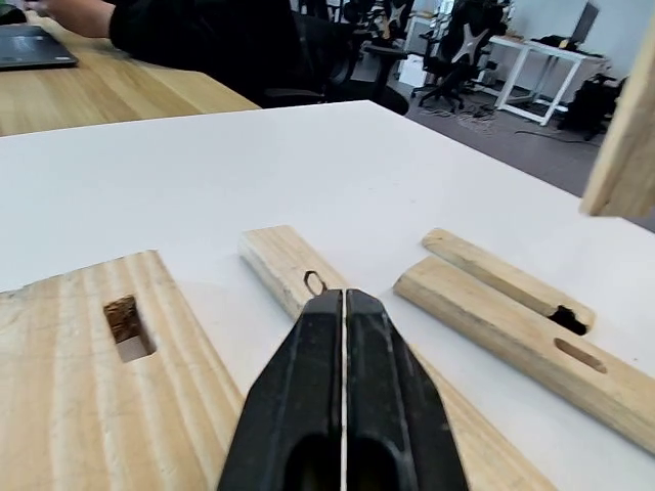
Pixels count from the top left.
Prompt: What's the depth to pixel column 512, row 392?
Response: Maybe 179 mm.

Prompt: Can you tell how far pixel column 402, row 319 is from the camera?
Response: About 206 mm.

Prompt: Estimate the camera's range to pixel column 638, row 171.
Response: About 128 mm.

